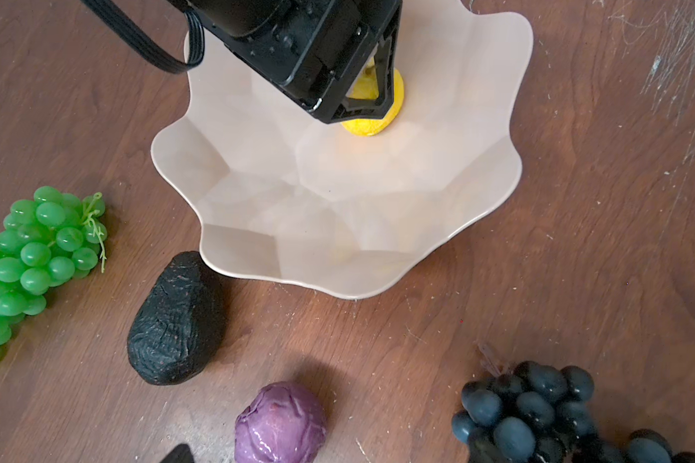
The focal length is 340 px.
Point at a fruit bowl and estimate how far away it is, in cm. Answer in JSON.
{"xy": [322, 207], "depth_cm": 26.8}
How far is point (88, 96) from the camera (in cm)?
36.9
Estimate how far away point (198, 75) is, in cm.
26.5
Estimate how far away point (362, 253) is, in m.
0.23
